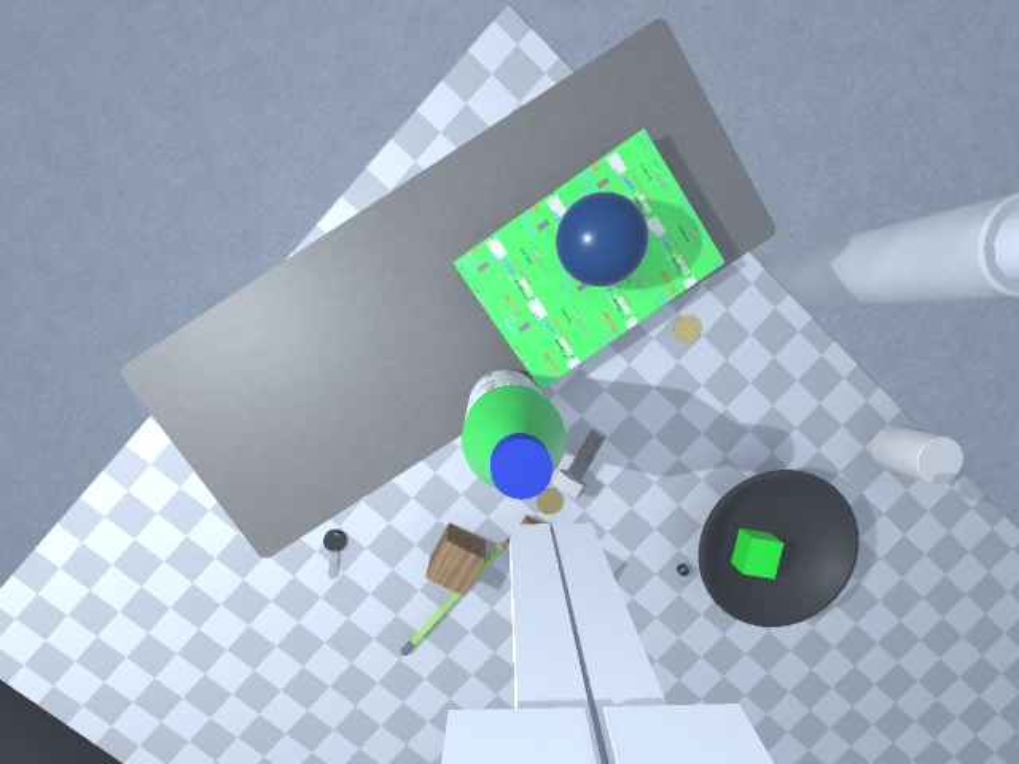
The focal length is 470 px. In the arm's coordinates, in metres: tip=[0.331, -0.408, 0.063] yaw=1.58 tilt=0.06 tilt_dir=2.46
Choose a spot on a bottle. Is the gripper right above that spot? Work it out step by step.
Bottle: at (505, 417)
Spot straight below the gripper: (526, 463)
Offset right in the image: about -0.009 m
Offset up in the image: about 0.015 m
Image right, in the arm's axes = (cos(yaw), sin(yaw)) = (cos(1.58), sin(1.58)) = (-0.009, 1.000)
Image up, in the arm's axes = (-sin(yaw), cos(yaw)) = (-1.000, -0.009)
Move = offset right * image right + offset up * image up = -0.009 * (-0.009, 1.000) + 0.015 * (-1.000, -0.009) = (-0.015, -0.009) m
Target = tip + move = (0.331, -0.408) + (-0.015, -0.009) = (0.316, -0.417) m
Length of the move = sqrt((-0.015)^2 + (-0.009)^2) = 0.017 m
Lined up (within 0.02 m)? 0.017 < 0.02, so yes
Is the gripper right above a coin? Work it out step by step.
Coin: at (550, 502)
Spot straight below the gripper: (526, 463)
Offset right in the image: about 0.038 m
Offset up in the image: about -0.094 m
Image right, in the arm's axes = (cos(yaw), sin(yaw)) = (cos(1.58), sin(1.58)) = (-0.009, 1.000)
Image up, in the arm's axes = (-sin(yaw), cos(yaw)) = (-1.000, -0.009)
Move = offset right * image right + offset up * image up = 0.038 * (-0.009, 1.000) + (-0.094) * (-1.000, -0.009) = (0.094, 0.039) m
Target = tip + move = (0.331, -0.408) + (0.094, 0.039) = (0.425, -0.369) m
Length of the move = sqrt(0.094^2 + 0.039^2) = 0.102 m
Lined up (within 0.02 m)? 0.102 >= 0.02, so no
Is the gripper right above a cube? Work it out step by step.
Cube: at (456, 559)
Spot straight below the gripper: (526, 463)
Offset right in the image: about -0.046 m
Offset up in the image: about -0.128 m
Image right, in the arm's axes = (cos(yaw), sin(yaw)) = (cos(1.58), sin(1.58)) = (-0.009, 1.000)
Image up, in the arm's axes = (-sin(yaw), cos(yaw)) = (-1.000, -0.009)
Move = offset right * image right + offset up * image up = -0.046 * (-0.009, 1.000) + (-0.128) * (-1.000, -0.009) = (0.128, -0.045) m
Target = tip + move = (0.331, -0.408) + (0.128, -0.045) = (0.459, -0.453) m
Length of the move = sqrt(0.128^2 + (-0.045)^2) = 0.136 m
Lined up (within 0.02 m)? 0.136 >= 0.02, so no
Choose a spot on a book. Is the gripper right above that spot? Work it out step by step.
Book: at (567, 307)
Spot straight below the gripper: (526, 463)
Offset right in the image: about 0.048 m
Offset up in the image: about 0.080 m
Image right, in the arm's axes = (cos(yaw), sin(yaw)) = (cos(1.58), sin(1.58)) = (-0.009, 1.000)
Image up, in the arm's axes = (-sin(yaw), cos(yaw)) = (-1.000, -0.009)
Move = offset right * image right + offset up * image up = 0.048 * (-0.009, 1.000) + 0.080 * (-1.000, -0.009) = (-0.080, 0.047) m
Target = tip + move = (0.331, -0.408) + (-0.080, 0.047) = (0.251, -0.361) m
Length of the move = sqrt((-0.080)^2 + 0.047^2) = 0.093 m
Lined up (within 0.02 m)? 0.093 >= 0.02, so no
